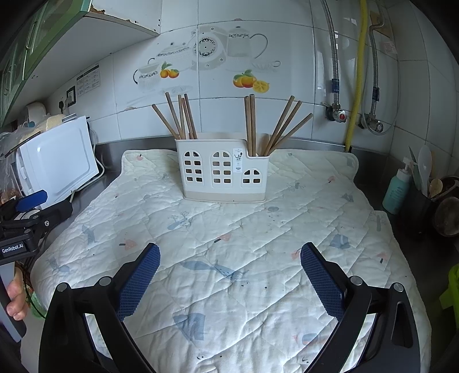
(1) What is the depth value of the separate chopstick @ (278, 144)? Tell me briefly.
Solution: About 32 centimetres.
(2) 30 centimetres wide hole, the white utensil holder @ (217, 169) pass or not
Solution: Yes
